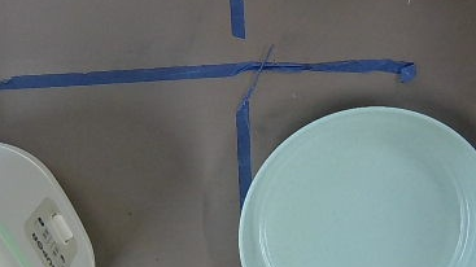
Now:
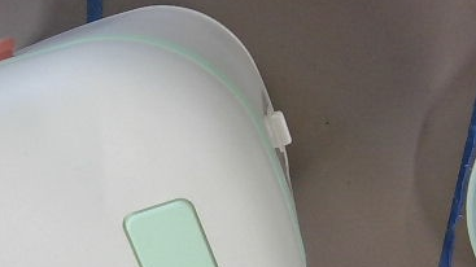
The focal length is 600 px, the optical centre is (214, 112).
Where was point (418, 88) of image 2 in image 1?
[193, 176]
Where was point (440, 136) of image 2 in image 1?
[219, 211]
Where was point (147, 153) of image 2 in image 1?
out of view
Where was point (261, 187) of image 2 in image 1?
out of view
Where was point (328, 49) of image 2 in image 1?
[118, 156]
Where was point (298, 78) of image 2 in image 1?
[99, 181]
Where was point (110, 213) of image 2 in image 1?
out of view
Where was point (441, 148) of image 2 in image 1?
[222, 220]
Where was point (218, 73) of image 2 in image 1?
out of view
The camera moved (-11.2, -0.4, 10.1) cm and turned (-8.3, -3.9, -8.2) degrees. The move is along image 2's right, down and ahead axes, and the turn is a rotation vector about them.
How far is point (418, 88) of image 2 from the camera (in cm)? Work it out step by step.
Match in image 1: (193, 176)
Lens distortion: small
Corrected for the turn = (193, 176) rotated by (8.3, 3.9, 8.2) degrees = (231, 88)
Shift in x = 231 - 418 = -187 px
Pixels from centre = 231 - 214 = 17 px
Depth = (focal length * move right - pixels from centre * move ahead) / shift = (600 * (-11.2) - 17 * 10.1) / (-187) = (-6720 - 171.7) / (-187) = -6891.7 / (-187) = 36.9 cm
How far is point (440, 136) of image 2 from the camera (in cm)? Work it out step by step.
Match in image 1: (219, 211)
Lens distortion: small
Corrected for the turn = (219, 211) rotated by (8.3, 3.9, 8.2) degrees = (252, 126)
Shift in x = 252 - 440 = -188 px
Pixels from centre = 252 - 214 = 38 px
Depth = (focal length * move right - pixels from centre * move ahead) / shift = (600 * (-11.2) - 38 * 10.1) / (-188) = (-6720 - 383.8) / (-188) = -7103.8 / (-188) = 37.8 cm
